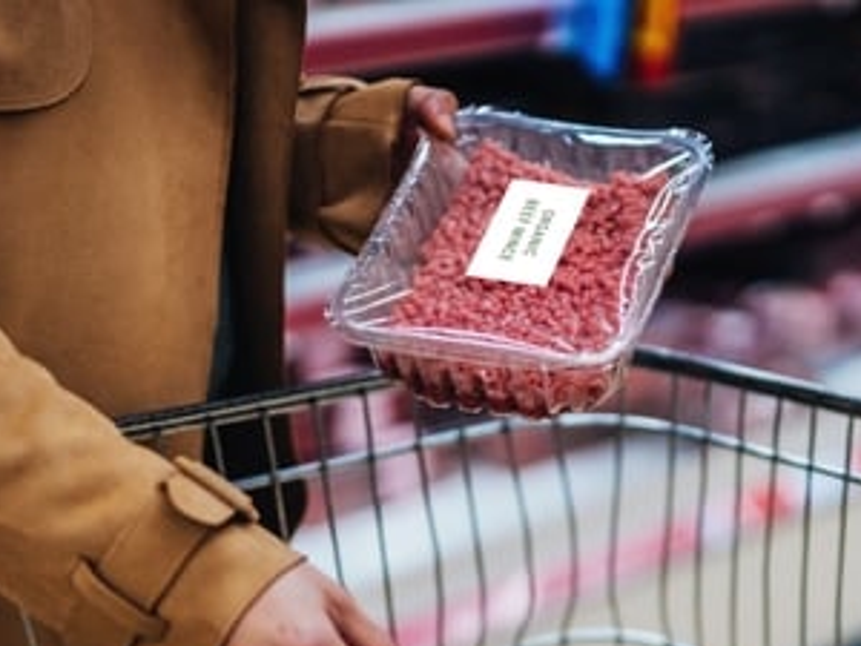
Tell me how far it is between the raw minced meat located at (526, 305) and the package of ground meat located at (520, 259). 0.03 m
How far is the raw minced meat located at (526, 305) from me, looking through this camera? 1.56 m
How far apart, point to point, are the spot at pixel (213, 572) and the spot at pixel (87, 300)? 0.29 m
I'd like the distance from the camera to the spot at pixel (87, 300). 1.52 m
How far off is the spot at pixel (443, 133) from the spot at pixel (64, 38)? 0.29 m
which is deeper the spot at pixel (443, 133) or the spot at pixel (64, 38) the spot at pixel (443, 133)
